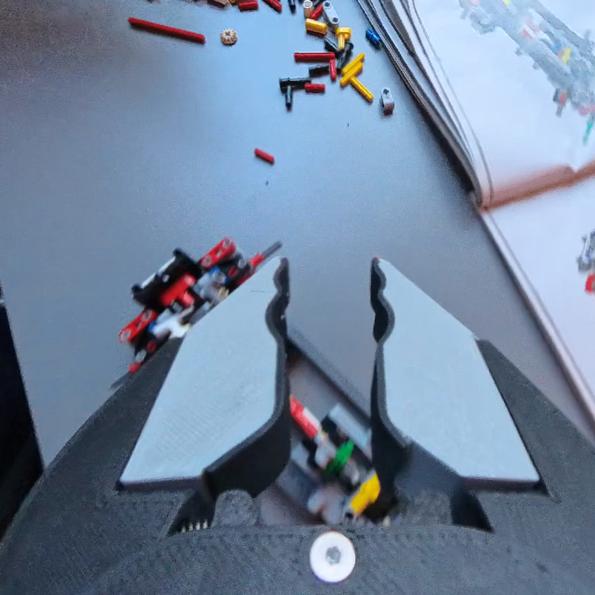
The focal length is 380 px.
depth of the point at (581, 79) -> Approximately 24.6 cm
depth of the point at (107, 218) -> Approximately 28.0 cm
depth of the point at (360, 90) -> Approximately 28.1 cm
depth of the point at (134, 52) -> Approximately 31.0 cm
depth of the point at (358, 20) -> Approximately 29.8 cm
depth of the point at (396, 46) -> Approximately 27.5 cm
